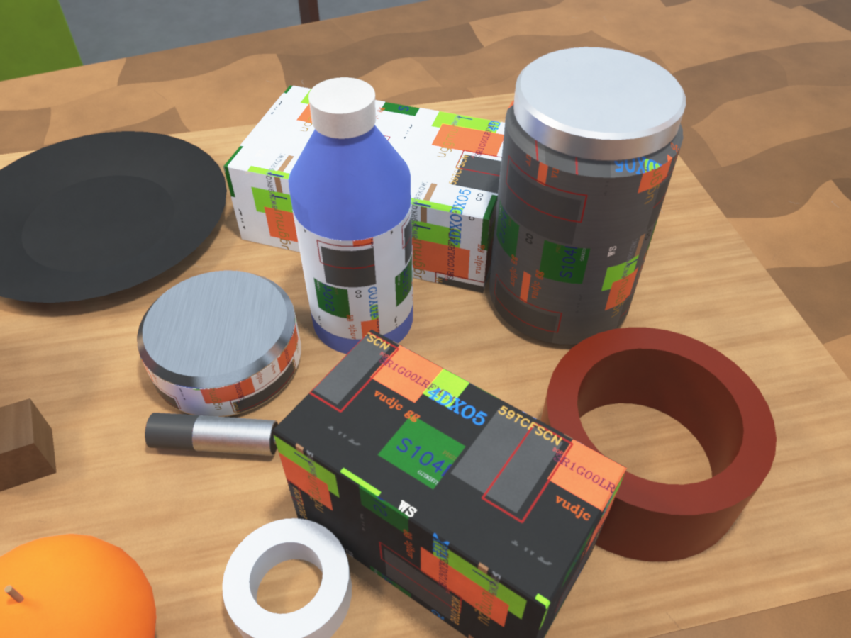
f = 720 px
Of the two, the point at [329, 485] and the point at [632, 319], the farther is the point at [632, 319].
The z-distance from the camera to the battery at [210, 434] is 36.4 cm.
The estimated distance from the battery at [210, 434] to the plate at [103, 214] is 21.8 cm.
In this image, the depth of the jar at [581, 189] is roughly 33.5 cm.
